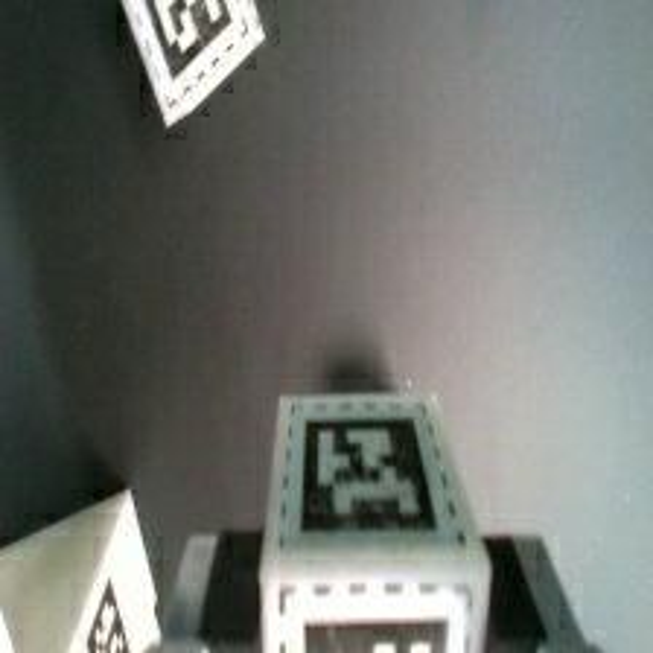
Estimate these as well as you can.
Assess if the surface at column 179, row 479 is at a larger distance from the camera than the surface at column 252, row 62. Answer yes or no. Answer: yes
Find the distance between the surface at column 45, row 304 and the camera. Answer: 17 centimetres
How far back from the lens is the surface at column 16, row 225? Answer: 16 centimetres
